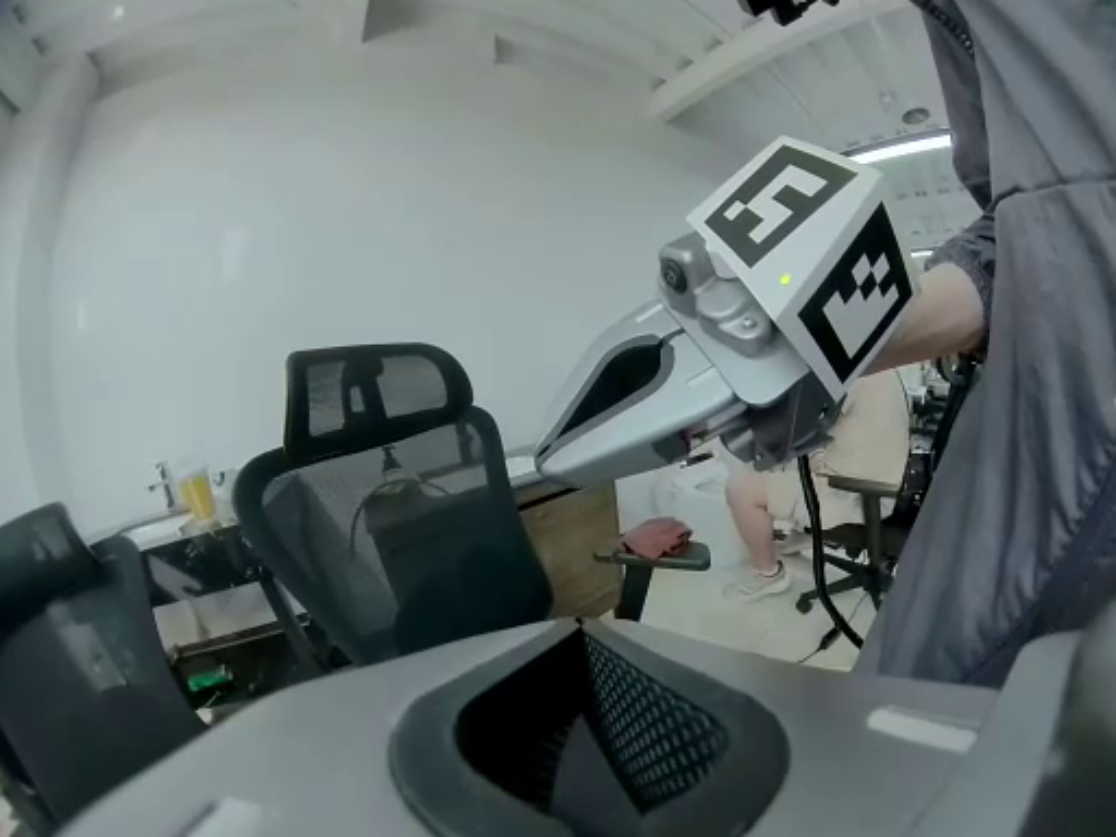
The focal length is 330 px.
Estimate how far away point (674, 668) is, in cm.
7.3
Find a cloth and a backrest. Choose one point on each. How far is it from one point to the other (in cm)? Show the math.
Cloth: pixel (663, 537), depth ≈ 64.8 cm
Backrest: pixel (384, 517), depth ≈ 49.0 cm
Difference in the image plane ≈ 49.3 cm
Depth difference = 64.8 − 49.0 = 15.8 cm
Distance = √(difference in the image plane² + depth difference²) = √(49.3² + 15.8²) = 51.8 cm
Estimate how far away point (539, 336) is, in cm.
142.5
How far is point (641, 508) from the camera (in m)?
1.88
